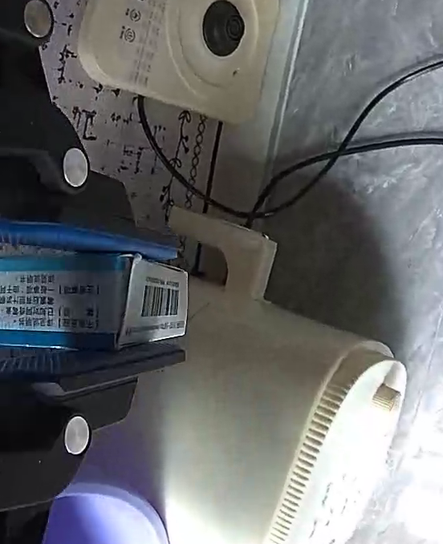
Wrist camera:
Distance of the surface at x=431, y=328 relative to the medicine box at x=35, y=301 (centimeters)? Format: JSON {"result_cm": 40.1}
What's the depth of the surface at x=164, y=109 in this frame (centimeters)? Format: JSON {"result_cm": 45.0}
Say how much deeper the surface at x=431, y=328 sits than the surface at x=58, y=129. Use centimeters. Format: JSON {"result_cm": 35.3}
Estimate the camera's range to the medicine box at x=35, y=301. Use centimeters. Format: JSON {"result_cm": 10.6}
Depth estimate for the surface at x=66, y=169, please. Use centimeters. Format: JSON {"result_cm": 7.6}
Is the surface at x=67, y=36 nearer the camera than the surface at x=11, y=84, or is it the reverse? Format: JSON {"result": "surface at x=11, y=84"}
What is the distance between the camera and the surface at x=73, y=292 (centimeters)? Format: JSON {"result_cm": 10.3}
